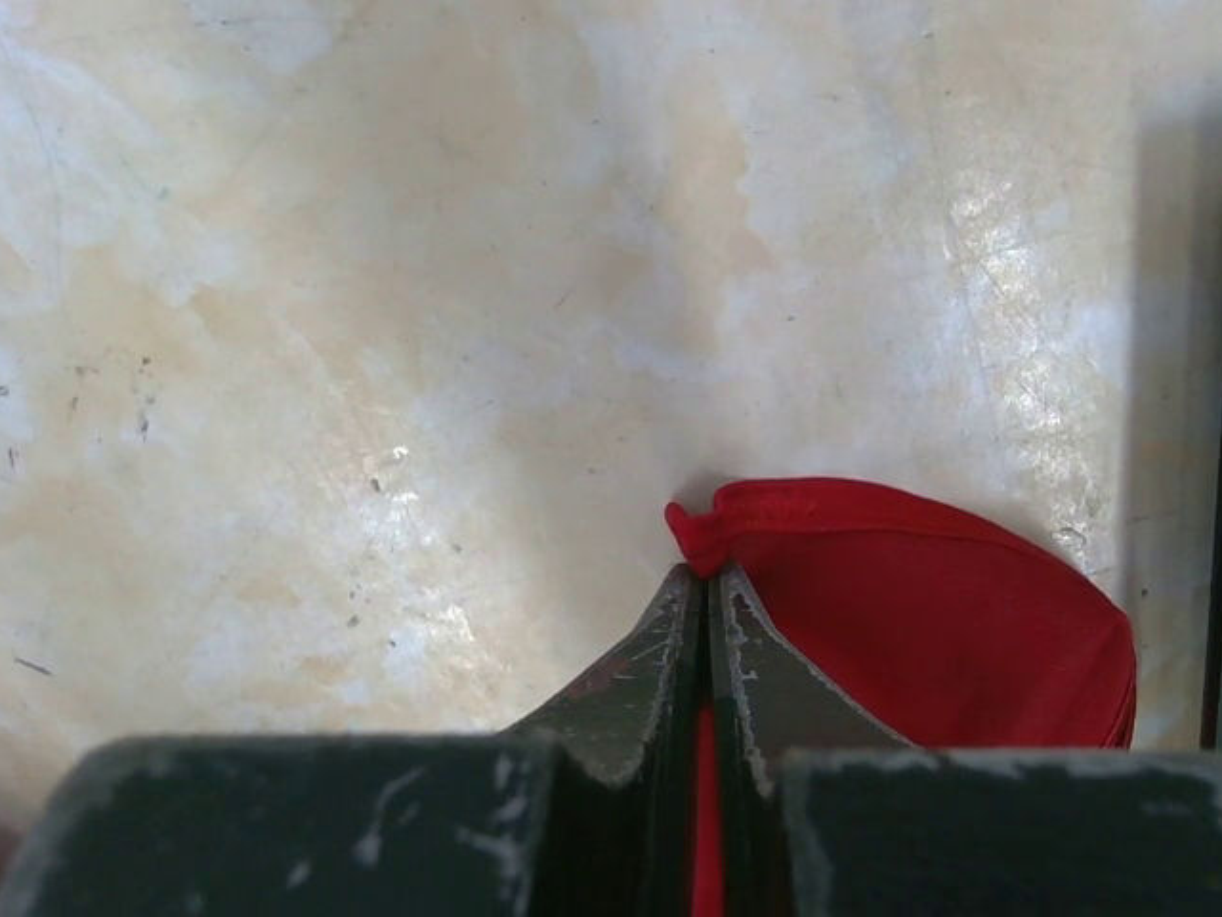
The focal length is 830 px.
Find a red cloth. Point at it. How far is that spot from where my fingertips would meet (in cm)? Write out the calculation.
Where the fingertips would meet: pixel (707, 578), depth ≈ 14.9 cm
Red cloth: pixel (957, 629), depth ≈ 14.9 cm
Forward = object depth − fingertip depth = 14.9 − 14.9 = 0.0 cm
Right of the fingertips ≈ 4.5 cm
Down from the fingertips ≈ 0.9 cm
Distance = √(forward² + right² + down²) = √(0.0² + 4.5² + 0.9²) = 4.6 cm
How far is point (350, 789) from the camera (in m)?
0.032
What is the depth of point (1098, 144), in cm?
12.7
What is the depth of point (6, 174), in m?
0.131
